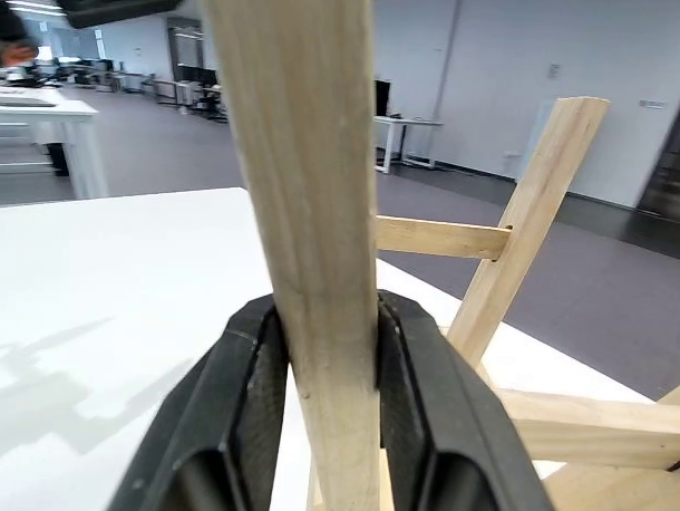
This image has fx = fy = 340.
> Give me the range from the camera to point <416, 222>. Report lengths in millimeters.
190
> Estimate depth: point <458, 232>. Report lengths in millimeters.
194
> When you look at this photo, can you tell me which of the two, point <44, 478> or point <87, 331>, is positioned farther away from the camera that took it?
point <87, 331>
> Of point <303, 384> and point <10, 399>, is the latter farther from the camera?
Yes.
